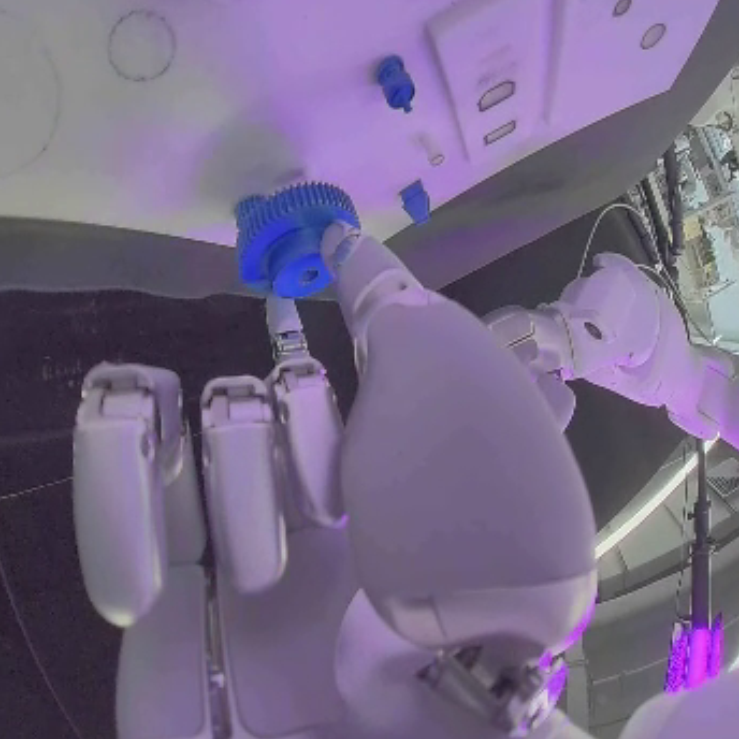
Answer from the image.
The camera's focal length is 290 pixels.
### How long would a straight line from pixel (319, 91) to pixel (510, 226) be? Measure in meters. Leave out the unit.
0.390

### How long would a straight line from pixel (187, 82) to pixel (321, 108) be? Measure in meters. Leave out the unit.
0.062

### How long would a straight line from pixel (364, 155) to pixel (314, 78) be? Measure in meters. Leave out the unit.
0.064

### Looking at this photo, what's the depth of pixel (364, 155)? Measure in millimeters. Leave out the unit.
157

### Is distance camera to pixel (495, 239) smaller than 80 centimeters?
Yes.

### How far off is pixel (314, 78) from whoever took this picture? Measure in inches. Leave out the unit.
3.8

